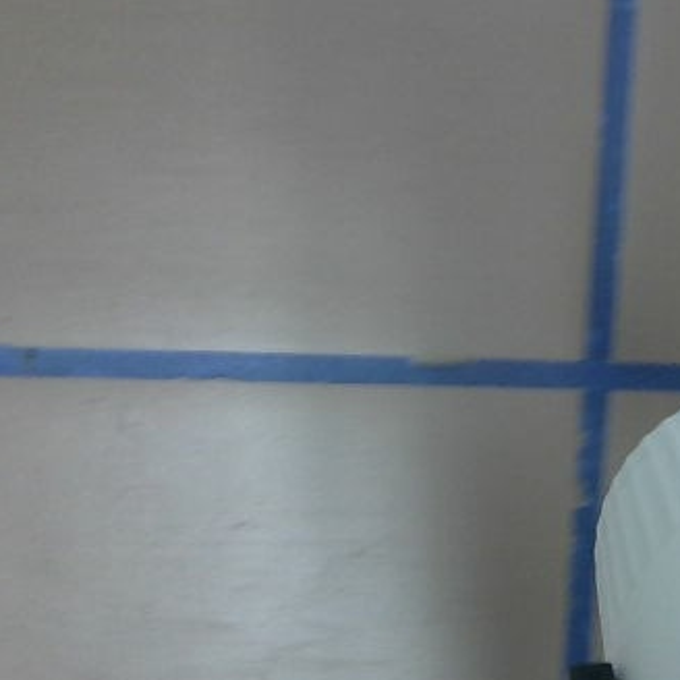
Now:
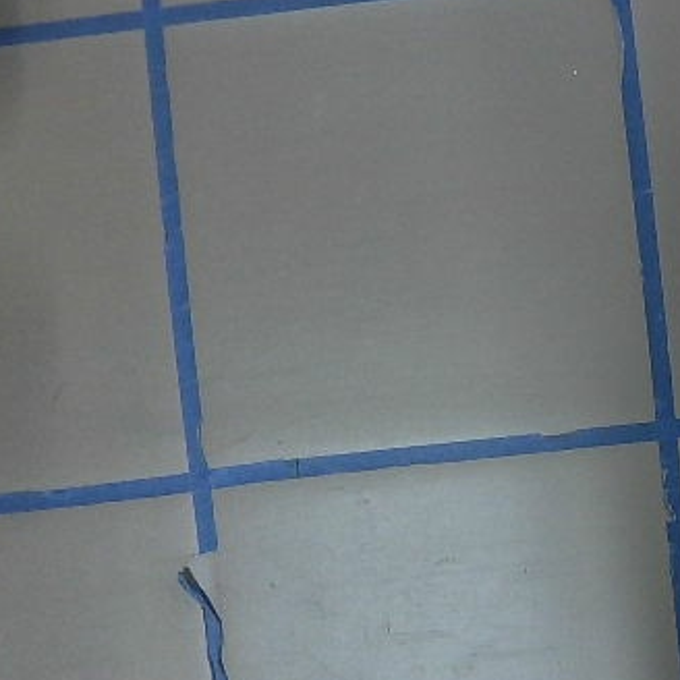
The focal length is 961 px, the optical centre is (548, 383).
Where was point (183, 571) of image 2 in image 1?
out of view
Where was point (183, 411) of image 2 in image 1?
out of view
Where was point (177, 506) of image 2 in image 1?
out of view
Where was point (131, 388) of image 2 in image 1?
out of view
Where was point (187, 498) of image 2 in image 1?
out of view
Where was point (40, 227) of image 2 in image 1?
out of view
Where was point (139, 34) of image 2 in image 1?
out of view
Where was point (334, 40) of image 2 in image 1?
out of view
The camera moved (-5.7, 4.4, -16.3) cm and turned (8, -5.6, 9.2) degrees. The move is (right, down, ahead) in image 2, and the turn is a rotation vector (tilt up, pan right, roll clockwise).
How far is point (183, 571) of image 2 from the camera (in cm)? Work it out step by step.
Same point in image 1: out of view, so can't triangulate
Depth ≈ 49.3 cm
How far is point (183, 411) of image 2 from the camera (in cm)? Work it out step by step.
Same point in image 1: out of view, so can't triangulate
Depth ≈ 49.3 cm
